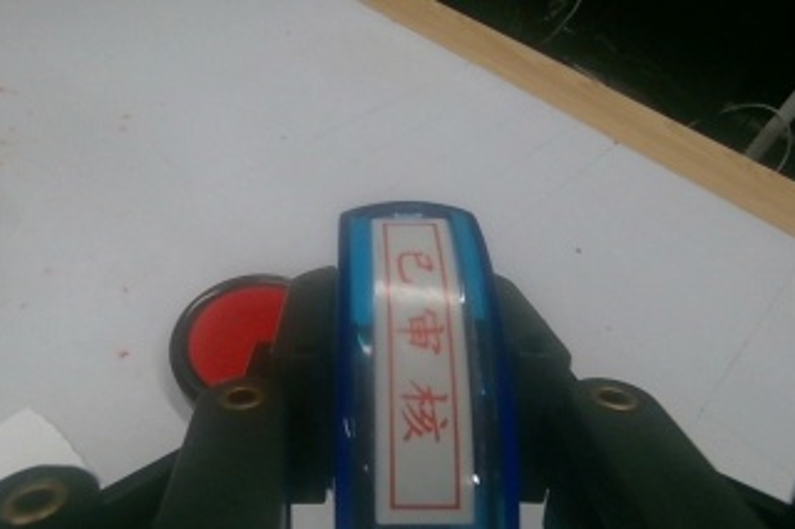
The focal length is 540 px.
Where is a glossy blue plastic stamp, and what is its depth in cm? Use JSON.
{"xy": [423, 465], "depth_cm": 7.3}
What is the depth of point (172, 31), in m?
0.38
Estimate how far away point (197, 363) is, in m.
0.20
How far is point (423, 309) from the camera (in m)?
0.08
